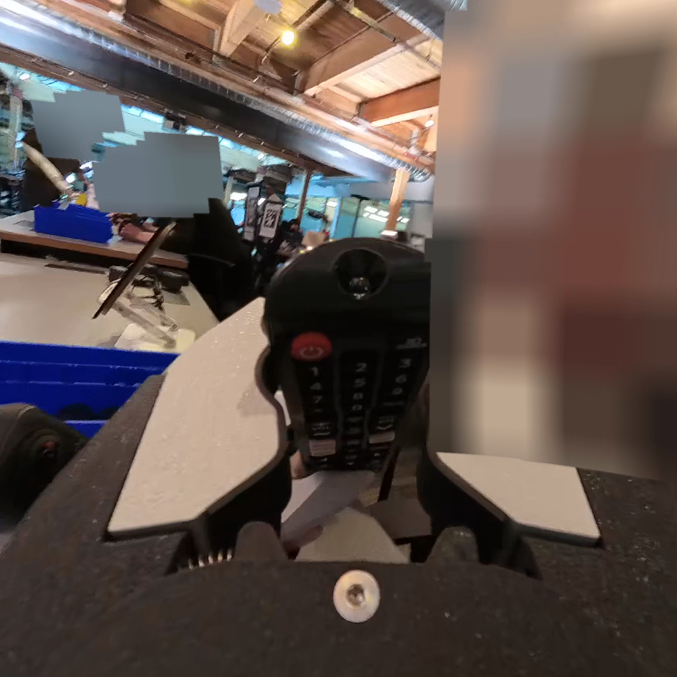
Comparing pixel <66, 173> and pixel <534, 646>, the more distant object is pixel <66, 173>.
The actual distance between pixel <337, 384> and pixel <197, 518> is close to 61 mm.
Looking through the camera, pixel <289, 317> is about 97 mm away.
The z-distance from the camera to pixel <585, 496> is 65 mm.
The camera sees pixel <337, 384> at a depth of 119 mm.
The estimated distance from pixel <1, 247> to pixel <289, 317> is 2136 mm.
